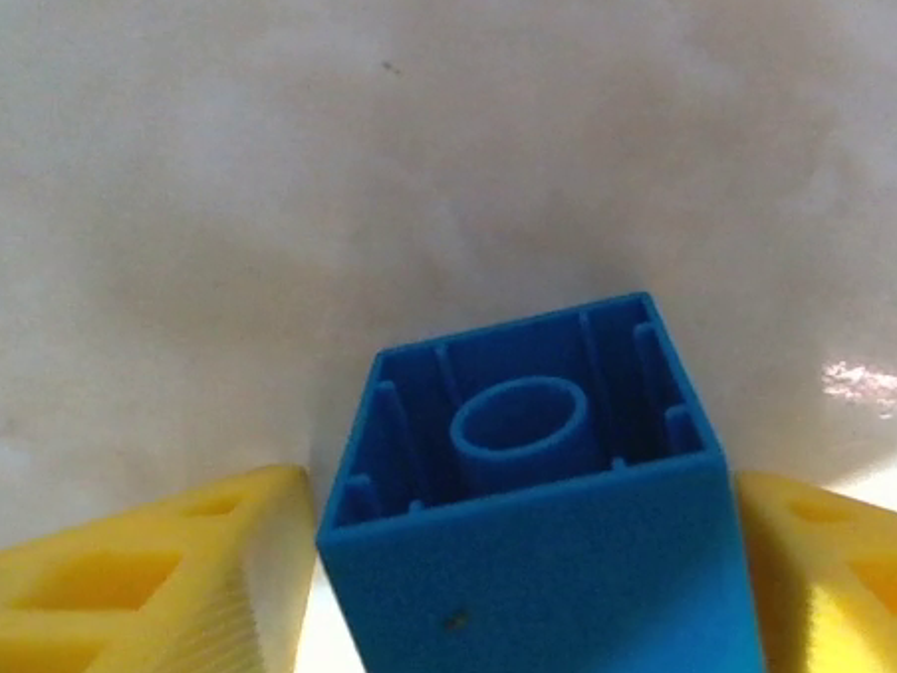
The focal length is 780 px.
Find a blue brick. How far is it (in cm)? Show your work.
Position in the image: (530, 533)
Edges: (329, 569), (729, 487)
Size in pixels = √((729 - 329)² + (569 - 487)²) = 408 px
Actual size ≈ 3.4 cm
Distance from the camera = focal length · actual size / size in pixels = 780 · 3.4 / 408 = 6.5 cm
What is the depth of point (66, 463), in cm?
9.2
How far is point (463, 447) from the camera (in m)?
0.07
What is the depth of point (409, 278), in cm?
8.6
